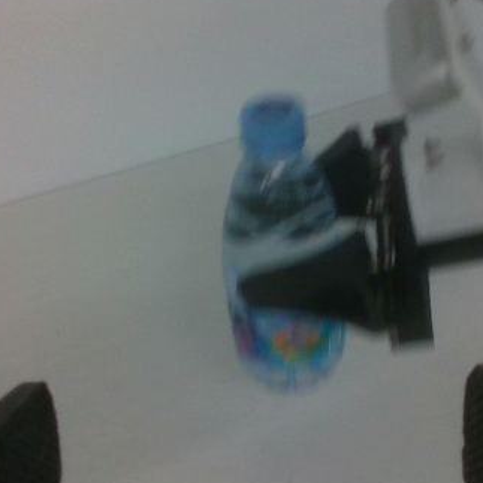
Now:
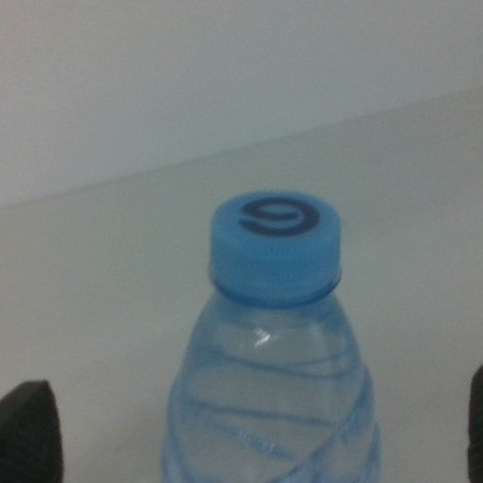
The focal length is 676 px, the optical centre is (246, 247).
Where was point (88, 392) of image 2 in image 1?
[205, 345]
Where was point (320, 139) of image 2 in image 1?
[380, 100]
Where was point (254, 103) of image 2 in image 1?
[324, 75]
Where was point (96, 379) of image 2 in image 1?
[209, 334]
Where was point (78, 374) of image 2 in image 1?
[196, 330]
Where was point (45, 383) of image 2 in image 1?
on the gripper
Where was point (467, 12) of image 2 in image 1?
out of view
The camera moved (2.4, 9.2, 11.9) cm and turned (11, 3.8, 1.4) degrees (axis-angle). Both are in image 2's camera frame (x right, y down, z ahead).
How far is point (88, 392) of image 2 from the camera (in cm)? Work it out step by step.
Same point in image 1: (205, 345)
Lens distortion: small
With the camera's turn undone = (205, 345) rotated by (-11, -3.8, -1.4) degrees = (161, 486)
Disparity in y = 486 - 392 = 94 px
Pixels from centre = 486 - 247 = 239 px
Depth = (focal length * move down - pixels from centre * move ahead) / disparity = (676 * 9.2 - 239 * 11.9) / 94 = (6219.2 - 2844.1) / 94 = 3375.1 / 94 = 35.9 cm
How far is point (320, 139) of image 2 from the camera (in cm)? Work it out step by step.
Same point in image 1: (380, 100)
Lens distortion: small
With the camera's turn undone = (380, 100) rotated by (-11, -3.8, -1.4) degrees = (329, 230)
Disparity in y = 230 - 139 = 91 px
Pixels from centre = 230 - 247 = -17 px
Depth = (focal length * move down - pixels from centre * move ahead) / disparity = (676 * 9.2 - (-17) * 11.9) / 91 = (6219.2 - (-202.3)) / 91 = 6421.5 / 91 = 70.6 cm
